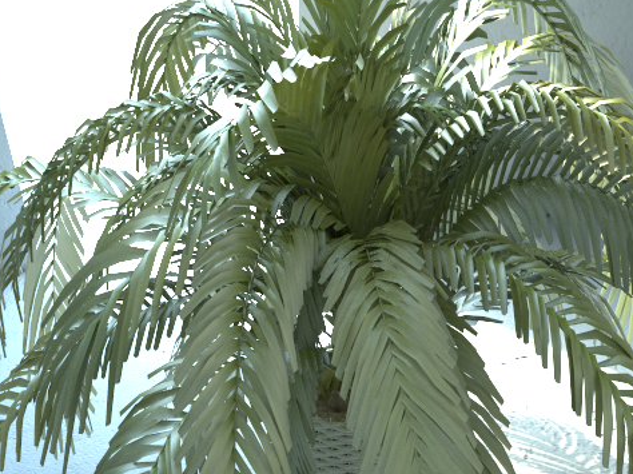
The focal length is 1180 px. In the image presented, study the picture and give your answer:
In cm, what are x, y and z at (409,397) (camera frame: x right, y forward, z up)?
(10, 126, -17)

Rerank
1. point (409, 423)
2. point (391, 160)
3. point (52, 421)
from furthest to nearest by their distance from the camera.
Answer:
point (391, 160) > point (52, 421) > point (409, 423)

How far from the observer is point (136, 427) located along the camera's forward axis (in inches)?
47.1

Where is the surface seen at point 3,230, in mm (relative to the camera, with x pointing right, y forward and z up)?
(-779, 2918, 16)

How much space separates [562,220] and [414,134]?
0.28m

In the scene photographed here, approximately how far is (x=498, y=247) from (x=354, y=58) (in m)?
0.28

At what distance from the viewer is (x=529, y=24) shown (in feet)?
8.61

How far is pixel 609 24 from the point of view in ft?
8.74

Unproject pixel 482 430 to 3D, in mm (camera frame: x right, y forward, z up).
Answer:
(187, 1365, -217)

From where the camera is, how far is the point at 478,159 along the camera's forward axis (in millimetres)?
1449

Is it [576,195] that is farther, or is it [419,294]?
[576,195]

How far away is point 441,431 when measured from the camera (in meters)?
1.18

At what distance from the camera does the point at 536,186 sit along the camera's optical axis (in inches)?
54.6

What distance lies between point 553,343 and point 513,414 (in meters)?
0.91

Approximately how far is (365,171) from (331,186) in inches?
1.8

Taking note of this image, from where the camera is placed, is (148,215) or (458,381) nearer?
(458,381)

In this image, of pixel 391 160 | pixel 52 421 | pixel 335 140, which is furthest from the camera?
pixel 391 160

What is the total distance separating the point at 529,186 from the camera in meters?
1.39

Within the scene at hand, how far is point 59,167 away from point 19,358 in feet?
4.03

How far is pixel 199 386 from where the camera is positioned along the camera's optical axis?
116cm

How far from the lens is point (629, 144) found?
125 cm

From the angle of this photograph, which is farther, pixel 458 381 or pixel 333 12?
pixel 333 12

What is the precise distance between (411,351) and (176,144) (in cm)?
57
